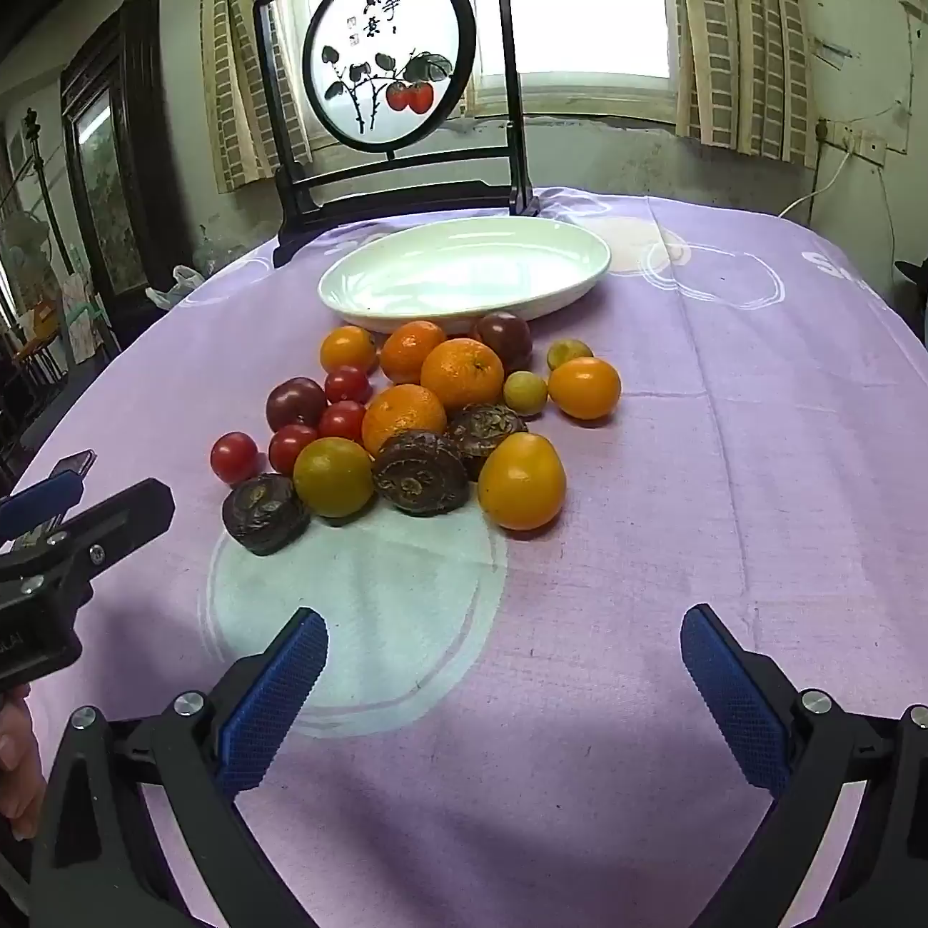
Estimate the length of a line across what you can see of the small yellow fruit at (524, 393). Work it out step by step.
True span ≈ 2.4 cm
Edges: (504, 383), (545, 403)
Span in the image = √((545 - 504)² + (403 - 383)²) = 46 px
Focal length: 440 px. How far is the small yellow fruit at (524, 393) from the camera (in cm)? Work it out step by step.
Depth = focal length × true span / span in the image = 440 × 2.4 / 46 = 23.0 cm
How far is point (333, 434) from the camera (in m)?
0.224
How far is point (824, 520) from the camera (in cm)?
17.9
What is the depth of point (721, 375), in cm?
25.7
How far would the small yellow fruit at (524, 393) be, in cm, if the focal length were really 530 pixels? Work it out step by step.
Depth = focal length × true span / span in the image = 530 × 2.4 / 46 = 27.7 cm
